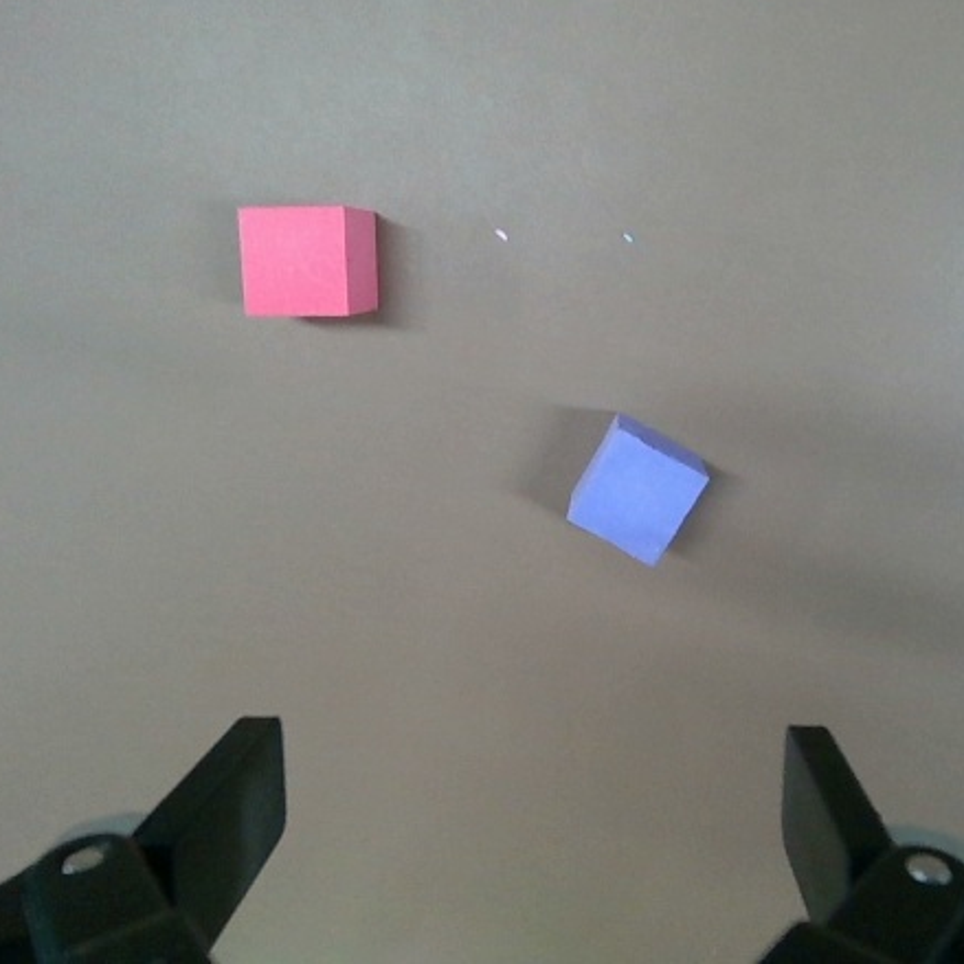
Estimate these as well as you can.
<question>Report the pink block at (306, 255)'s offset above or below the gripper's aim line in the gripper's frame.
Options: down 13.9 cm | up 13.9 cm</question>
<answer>up 13.9 cm</answer>
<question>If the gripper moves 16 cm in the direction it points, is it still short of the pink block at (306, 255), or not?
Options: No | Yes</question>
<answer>Yes</answer>
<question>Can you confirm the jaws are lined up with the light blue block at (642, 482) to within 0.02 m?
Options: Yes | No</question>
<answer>No</answer>
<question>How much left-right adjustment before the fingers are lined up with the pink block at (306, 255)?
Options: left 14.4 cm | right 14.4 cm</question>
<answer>left 14.4 cm</answer>
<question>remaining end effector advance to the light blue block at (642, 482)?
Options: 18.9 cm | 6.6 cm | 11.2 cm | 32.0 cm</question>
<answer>32.0 cm</answer>
